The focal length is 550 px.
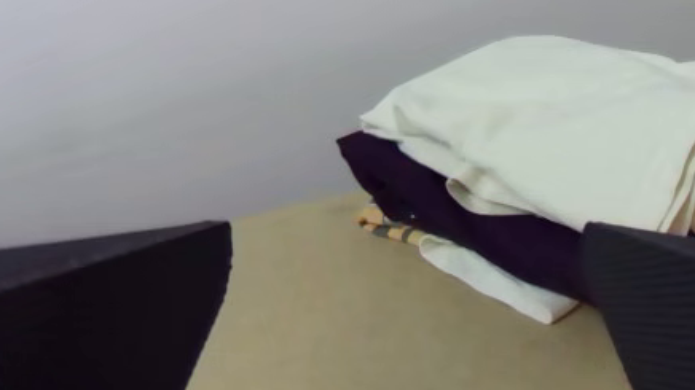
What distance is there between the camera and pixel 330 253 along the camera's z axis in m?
0.460

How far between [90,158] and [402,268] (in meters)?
0.474

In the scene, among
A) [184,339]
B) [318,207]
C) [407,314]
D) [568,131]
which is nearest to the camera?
[184,339]

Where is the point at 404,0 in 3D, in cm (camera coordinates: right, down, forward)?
(6.2, -21.9, 59.0)

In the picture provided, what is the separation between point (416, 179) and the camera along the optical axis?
15.61 inches

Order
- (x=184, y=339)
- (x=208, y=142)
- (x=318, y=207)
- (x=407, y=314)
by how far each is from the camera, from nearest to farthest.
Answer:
(x=184, y=339) < (x=407, y=314) < (x=318, y=207) < (x=208, y=142)

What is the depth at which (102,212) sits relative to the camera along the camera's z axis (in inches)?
27.43

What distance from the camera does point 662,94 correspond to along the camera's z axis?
249 mm

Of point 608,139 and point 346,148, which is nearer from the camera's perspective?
point 608,139

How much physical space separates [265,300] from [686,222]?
0.306 meters

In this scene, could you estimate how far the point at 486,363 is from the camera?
11.16 inches

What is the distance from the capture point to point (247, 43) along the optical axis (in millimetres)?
612

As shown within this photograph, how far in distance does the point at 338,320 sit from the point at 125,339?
0.985 feet

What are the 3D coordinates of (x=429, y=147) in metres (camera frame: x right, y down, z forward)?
(0.059, -0.034, 0.394)

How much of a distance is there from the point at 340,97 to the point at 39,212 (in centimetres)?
46.9

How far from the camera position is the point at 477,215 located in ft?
1.125

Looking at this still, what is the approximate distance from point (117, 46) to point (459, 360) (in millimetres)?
544

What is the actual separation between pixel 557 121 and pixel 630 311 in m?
0.235

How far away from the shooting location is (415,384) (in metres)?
0.287

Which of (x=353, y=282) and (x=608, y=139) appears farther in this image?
(x=353, y=282)

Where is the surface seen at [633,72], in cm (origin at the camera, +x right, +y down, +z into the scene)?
(17.7, -7.2, 30.0)

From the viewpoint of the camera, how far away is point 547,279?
11.25 inches

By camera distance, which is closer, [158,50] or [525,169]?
[525,169]
